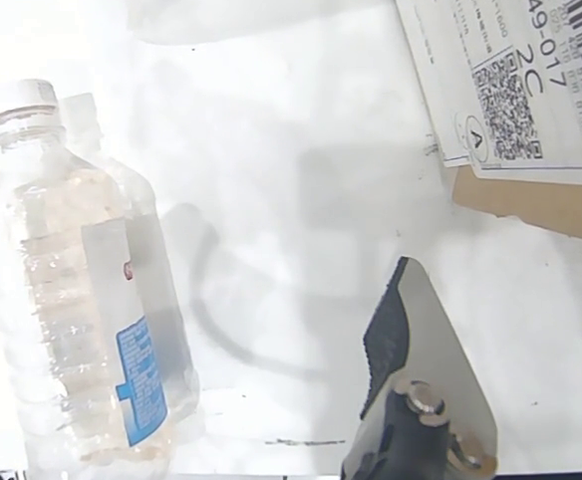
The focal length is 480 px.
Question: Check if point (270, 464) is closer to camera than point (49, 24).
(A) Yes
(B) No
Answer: B

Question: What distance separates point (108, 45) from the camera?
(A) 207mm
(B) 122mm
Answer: A

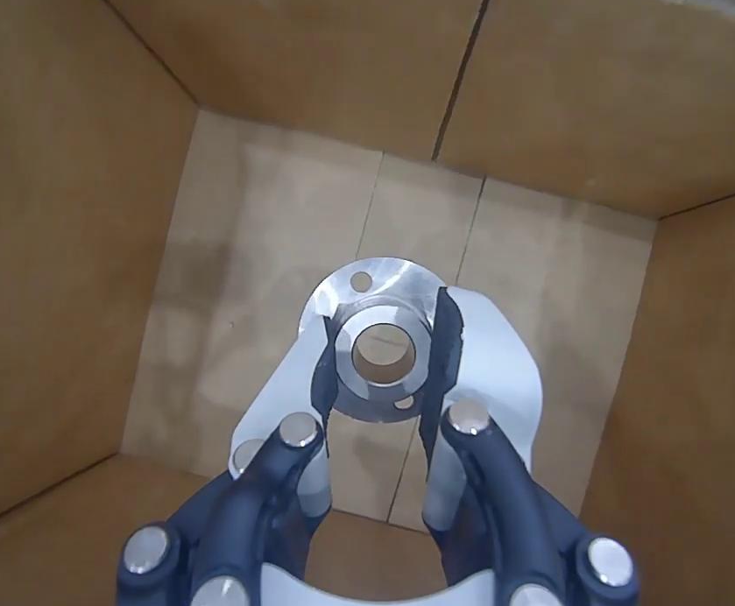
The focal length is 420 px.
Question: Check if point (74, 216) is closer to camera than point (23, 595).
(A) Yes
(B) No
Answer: B

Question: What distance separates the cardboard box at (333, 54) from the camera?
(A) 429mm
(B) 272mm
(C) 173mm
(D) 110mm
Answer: C

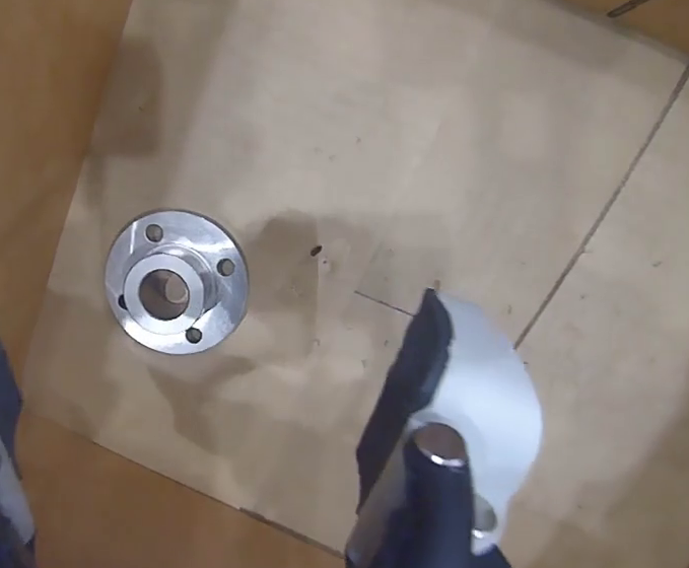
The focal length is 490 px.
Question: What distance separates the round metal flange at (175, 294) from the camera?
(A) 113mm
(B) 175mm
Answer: B

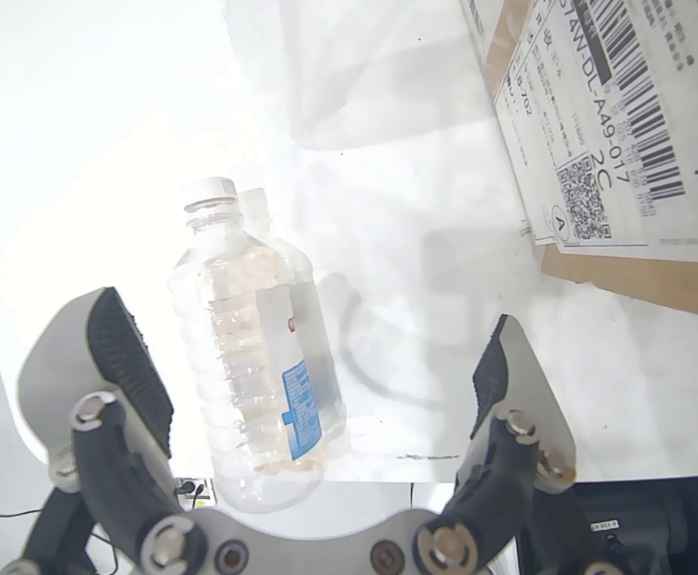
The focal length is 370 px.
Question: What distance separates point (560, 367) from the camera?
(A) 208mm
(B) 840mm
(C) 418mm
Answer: A

